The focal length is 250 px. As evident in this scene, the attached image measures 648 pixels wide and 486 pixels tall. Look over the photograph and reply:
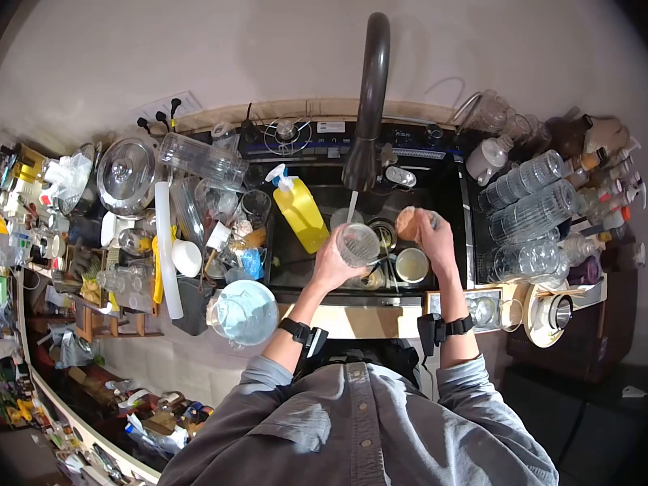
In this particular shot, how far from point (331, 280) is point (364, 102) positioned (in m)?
0.320

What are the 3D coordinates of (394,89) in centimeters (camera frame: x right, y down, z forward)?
(17.7, -37.4, 50.7)

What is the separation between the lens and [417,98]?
52.6 centimetres

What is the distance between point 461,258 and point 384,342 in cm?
27.9

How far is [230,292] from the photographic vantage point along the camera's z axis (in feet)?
1.652

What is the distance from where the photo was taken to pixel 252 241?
606 millimetres

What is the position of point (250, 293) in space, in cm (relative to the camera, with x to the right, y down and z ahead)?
(-15.6, 10.8, 50.5)

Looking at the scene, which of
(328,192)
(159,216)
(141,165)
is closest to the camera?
(159,216)

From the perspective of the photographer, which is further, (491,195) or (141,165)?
(141,165)

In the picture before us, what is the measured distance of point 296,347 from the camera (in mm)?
384

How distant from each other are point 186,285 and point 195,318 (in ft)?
0.265

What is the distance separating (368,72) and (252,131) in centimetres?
41.4

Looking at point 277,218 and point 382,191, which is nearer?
point 382,191

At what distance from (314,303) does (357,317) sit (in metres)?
0.134

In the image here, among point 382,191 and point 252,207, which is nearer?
point 382,191

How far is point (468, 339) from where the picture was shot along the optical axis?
0.337 metres

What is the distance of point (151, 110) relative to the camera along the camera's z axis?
49.6cm

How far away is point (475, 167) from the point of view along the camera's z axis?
0.533m

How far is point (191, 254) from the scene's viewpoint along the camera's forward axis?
478mm

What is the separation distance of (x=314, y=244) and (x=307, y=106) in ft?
1.166

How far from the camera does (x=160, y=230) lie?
18.90 inches

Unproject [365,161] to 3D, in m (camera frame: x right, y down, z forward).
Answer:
(0.054, -0.104, 0.305)

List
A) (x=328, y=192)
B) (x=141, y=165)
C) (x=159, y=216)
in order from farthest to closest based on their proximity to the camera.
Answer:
(x=328, y=192)
(x=141, y=165)
(x=159, y=216)
